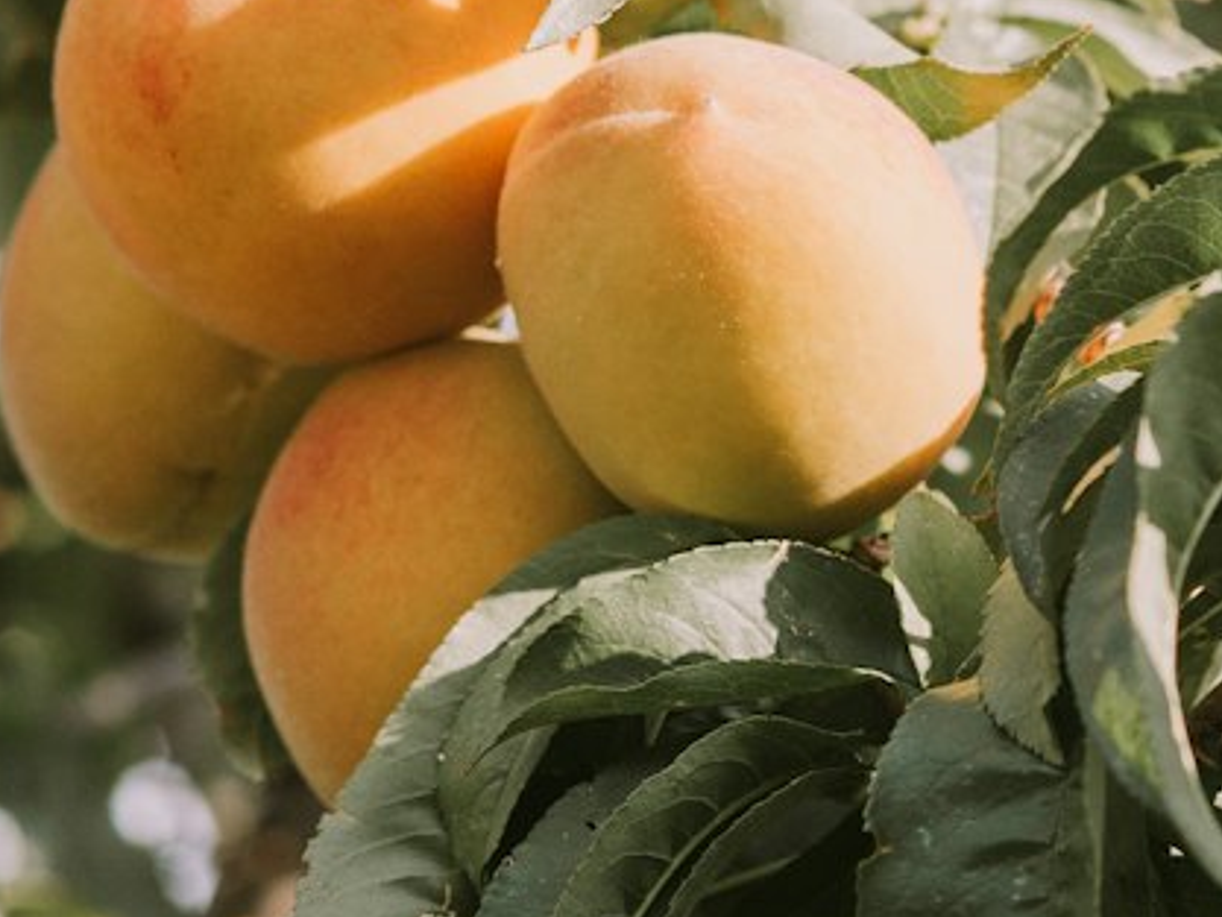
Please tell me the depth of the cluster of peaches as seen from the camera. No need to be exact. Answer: Approximately 36 inches
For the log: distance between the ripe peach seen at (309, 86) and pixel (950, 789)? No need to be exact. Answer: Approximately 7 inches
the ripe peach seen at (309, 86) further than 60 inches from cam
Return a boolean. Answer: False
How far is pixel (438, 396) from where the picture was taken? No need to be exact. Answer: Approximately 37 inches
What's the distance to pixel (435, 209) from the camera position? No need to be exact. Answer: Approximately 36 inches
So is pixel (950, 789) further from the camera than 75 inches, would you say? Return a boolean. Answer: False
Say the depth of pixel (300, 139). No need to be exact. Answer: Approximately 36 inches
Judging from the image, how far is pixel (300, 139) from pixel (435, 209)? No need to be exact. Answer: Approximately 1 inch
